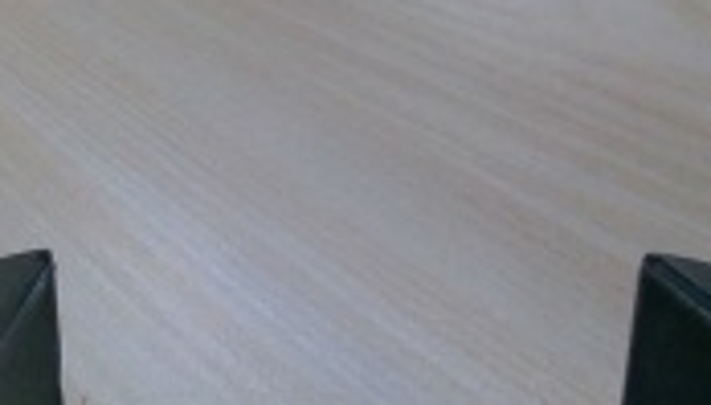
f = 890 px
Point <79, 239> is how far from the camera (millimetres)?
177 millimetres.
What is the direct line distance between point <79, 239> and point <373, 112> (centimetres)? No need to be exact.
7 centimetres.
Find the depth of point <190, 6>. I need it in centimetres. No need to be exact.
22 centimetres.
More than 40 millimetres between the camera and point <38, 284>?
Yep.
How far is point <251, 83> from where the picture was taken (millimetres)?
198 millimetres.
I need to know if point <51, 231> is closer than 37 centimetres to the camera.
Yep.
